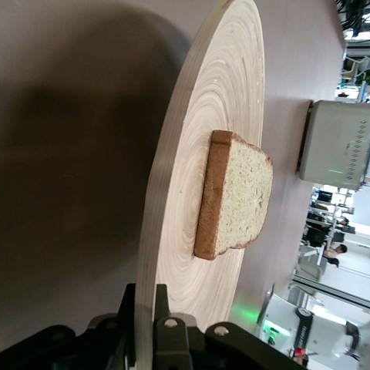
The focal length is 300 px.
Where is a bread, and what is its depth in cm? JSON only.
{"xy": [235, 195], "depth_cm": 25.8}
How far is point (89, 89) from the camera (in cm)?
18.0
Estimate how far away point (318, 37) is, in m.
0.77
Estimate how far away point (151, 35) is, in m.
0.22
